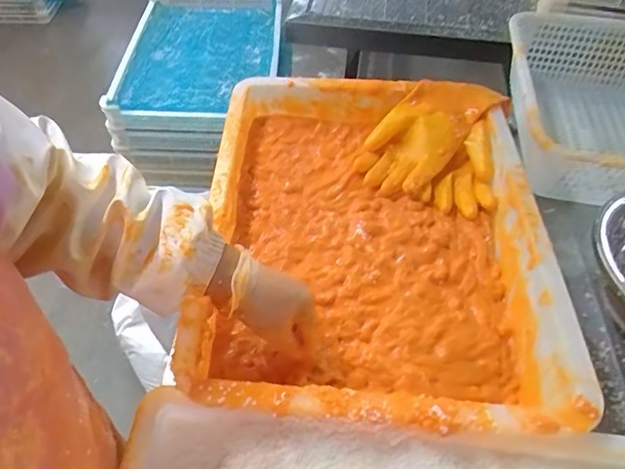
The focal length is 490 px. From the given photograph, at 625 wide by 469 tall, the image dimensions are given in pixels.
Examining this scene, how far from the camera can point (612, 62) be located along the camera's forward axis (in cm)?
105.1

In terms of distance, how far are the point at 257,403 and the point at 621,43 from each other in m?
0.994

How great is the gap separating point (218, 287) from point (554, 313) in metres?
0.342

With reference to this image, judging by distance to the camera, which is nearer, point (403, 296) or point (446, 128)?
point (403, 296)

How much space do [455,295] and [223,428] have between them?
30.5 centimetres

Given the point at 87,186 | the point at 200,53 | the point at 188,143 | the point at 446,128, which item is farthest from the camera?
the point at 200,53

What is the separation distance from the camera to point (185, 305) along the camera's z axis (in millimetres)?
481

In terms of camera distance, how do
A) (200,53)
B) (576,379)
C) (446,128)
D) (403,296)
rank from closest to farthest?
(576,379) → (403,296) → (446,128) → (200,53)

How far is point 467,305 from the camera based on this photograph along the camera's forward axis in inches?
23.05

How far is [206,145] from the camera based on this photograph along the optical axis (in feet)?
3.684

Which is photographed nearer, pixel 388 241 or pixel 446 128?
pixel 388 241

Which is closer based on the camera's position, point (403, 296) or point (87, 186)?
point (87, 186)

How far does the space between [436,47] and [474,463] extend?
1.041 metres

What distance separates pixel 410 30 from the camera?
119.8 centimetres

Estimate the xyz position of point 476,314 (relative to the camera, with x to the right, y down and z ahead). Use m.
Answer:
(0.186, 0.091, 0.579)

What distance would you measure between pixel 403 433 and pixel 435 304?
0.556 ft

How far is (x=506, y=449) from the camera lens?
45.0 cm

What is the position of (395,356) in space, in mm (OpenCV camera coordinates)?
(88, 130, 533)

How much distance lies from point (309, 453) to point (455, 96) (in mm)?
535

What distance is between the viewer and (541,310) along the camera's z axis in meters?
0.530

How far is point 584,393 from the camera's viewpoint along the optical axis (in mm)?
455

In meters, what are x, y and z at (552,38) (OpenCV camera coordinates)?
(0.464, -0.381, 1.001)

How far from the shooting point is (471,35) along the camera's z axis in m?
1.191
